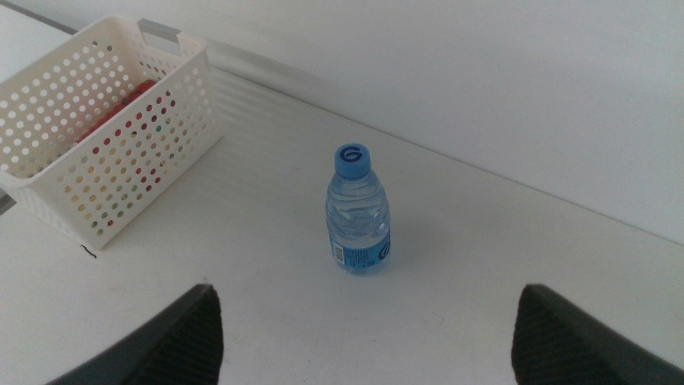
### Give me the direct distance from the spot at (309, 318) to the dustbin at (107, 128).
281 millimeters

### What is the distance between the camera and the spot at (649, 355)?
83 millimeters

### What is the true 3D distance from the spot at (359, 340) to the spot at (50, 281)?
351 millimeters

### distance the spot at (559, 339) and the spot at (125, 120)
503 millimeters

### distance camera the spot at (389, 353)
463 millimeters

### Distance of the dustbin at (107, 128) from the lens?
492 millimeters

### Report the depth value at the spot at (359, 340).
474 millimeters

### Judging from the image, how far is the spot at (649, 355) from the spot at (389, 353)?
400 millimeters

